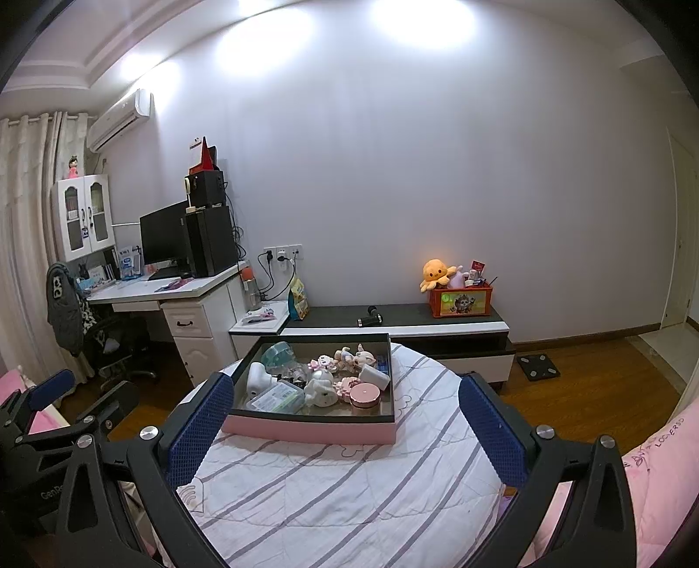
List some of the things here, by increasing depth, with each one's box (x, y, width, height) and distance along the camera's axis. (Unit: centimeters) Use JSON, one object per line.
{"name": "pink box", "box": [221, 333, 176, 112], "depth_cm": 33.7}
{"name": "pink round container", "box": [350, 383, 31, 26], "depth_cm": 37.6}
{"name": "clear plastic container", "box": [246, 381, 59, 33], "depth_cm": 41.2}
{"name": "white plush toy", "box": [304, 378, 34, 29], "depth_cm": 41.4}
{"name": "white plush toy", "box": [246, 362, 31, 36], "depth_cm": 44.2}
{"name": "white desk", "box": [88, 261, 159, 124], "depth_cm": 119.0}
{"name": "red storage box", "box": [429, 285, 64, 32], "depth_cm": 130.9}
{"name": "black computer tower", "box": [182, 205, 57, 72], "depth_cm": 132.8}
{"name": "orange octopus plush", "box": [420, 259, 37, 34], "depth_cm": 133.5}
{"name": "black bathroom scale", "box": [516, 354, 45, 27], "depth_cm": 137.3}
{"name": "black computer monitor", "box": [140, 201, 48, 78], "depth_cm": 149.2}

